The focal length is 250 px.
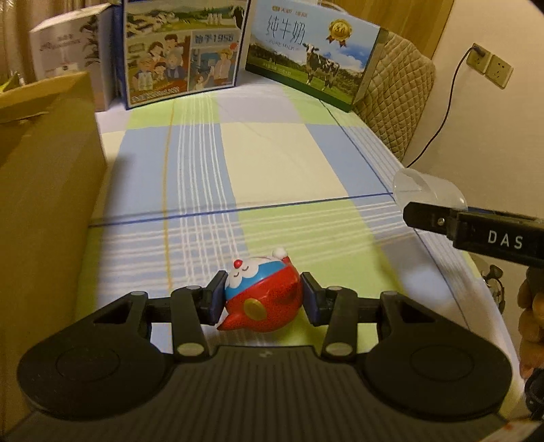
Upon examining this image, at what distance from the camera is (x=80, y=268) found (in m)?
0.19

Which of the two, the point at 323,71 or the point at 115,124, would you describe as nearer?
the point at 115,124

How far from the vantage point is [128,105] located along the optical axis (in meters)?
0.35

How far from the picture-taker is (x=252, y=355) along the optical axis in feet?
0.19

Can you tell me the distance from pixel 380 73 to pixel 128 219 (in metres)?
0.73

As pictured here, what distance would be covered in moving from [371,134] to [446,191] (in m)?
0.33

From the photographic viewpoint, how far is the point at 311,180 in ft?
1.06

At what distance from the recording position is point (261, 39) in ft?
1.55

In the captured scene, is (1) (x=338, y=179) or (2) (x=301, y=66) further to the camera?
(2) (x=301, y=66)

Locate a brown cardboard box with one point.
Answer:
(44, 177)

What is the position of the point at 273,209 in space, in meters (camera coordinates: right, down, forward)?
(0.008, -0.006, 0.278)

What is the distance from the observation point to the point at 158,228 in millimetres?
234

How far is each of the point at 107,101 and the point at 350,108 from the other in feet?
1.55

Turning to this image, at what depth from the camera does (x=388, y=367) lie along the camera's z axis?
4.9cm

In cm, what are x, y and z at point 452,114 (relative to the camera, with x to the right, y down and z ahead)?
(64.6, -35.1, 65.2)

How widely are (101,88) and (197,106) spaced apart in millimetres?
174

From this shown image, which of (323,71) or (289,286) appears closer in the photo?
(289,286)

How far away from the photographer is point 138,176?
0.27 meters
